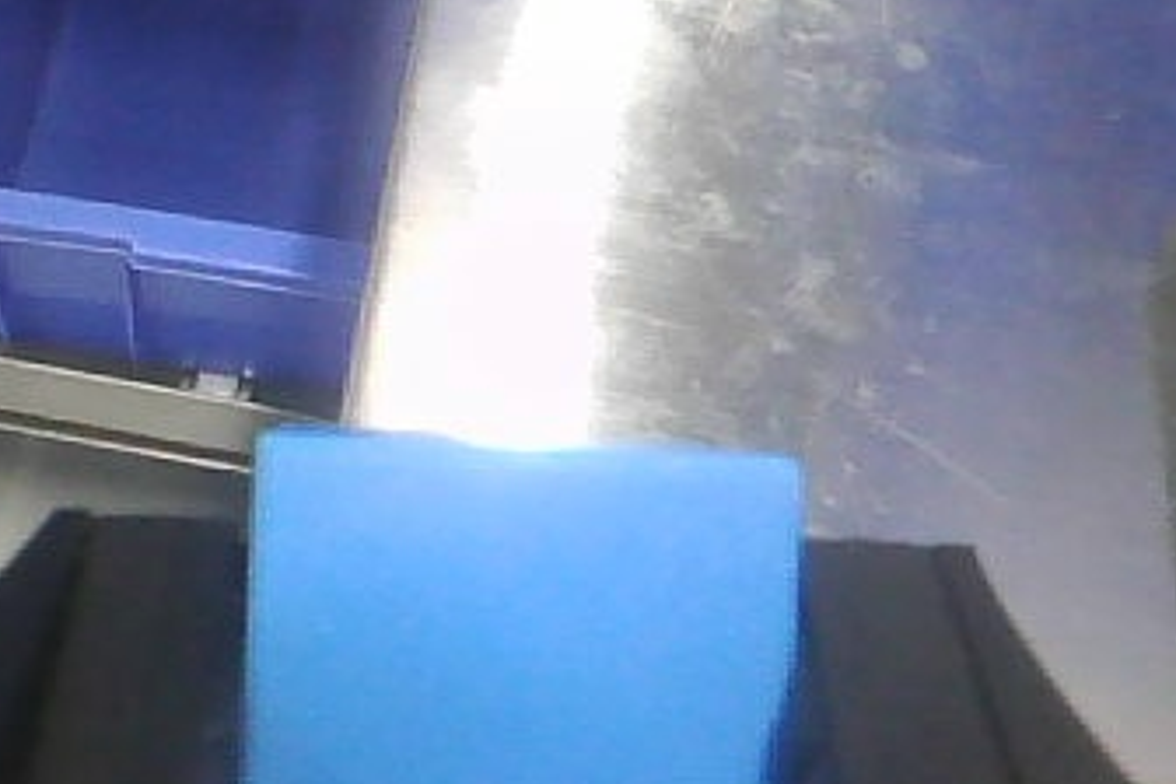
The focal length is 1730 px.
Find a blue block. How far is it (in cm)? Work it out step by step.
Position in the image: (523, 656)
Opposite edges: (249, 717), (777, 738)
Size in pixels = √((777 - 249)² + (738 - 717)²) = 528 px
Actual size ≈ 3.2 cm
Depth = focal length · actual size / size in pixels = 1730 · 3.2 / 528 = 10.5 cm
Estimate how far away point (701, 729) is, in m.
0.10
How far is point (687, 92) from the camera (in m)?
0.31
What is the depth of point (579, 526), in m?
0.10
